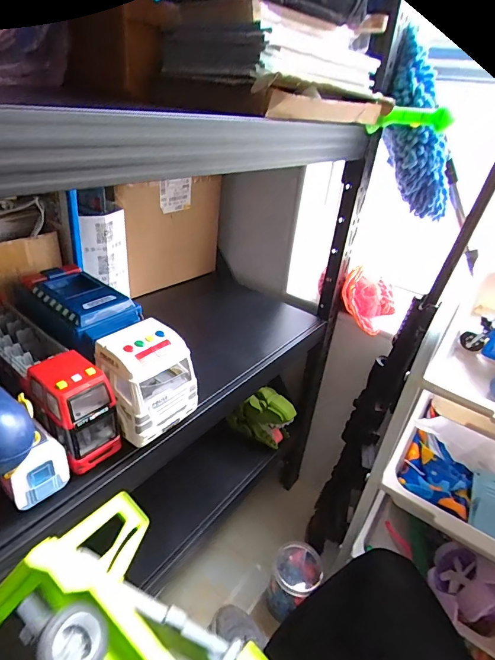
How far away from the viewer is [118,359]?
0.423 metres

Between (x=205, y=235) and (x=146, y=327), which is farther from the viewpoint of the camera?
(x=205, y=235)

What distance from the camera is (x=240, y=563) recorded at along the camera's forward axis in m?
0.936

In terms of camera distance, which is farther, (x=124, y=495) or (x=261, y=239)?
(x=261, y=239)

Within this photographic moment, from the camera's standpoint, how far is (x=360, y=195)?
670 mm

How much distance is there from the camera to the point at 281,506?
1.034 m

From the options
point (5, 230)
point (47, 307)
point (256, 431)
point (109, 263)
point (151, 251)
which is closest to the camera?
point (47, 307)

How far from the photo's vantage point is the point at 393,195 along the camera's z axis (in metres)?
0.775

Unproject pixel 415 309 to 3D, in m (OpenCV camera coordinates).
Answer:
(0.273, -0.033, 0.629)

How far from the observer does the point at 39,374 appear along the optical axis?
15.81 inches

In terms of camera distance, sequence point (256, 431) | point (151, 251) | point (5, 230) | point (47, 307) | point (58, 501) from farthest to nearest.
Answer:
point (256, 431) → point (151, 251) → point (5, 230) → point (47, 307) → point (58, 501)

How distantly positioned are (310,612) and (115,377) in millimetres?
364

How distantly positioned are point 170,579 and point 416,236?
91.7cm

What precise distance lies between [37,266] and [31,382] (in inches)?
8.88

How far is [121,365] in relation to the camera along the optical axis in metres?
0.421

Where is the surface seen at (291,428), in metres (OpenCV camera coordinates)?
(0.109, 0.241, 0.955)

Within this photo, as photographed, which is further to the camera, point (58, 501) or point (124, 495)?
point (58, 501)

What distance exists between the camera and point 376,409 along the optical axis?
0.692 metres

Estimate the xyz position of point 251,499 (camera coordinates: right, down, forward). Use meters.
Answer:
(0.012, 0.455, 1.043)

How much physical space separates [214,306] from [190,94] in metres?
0.478

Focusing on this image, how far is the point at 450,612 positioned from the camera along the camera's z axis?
53.2 cm

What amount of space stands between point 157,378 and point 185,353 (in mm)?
51

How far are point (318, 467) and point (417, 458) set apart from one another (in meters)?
0.473
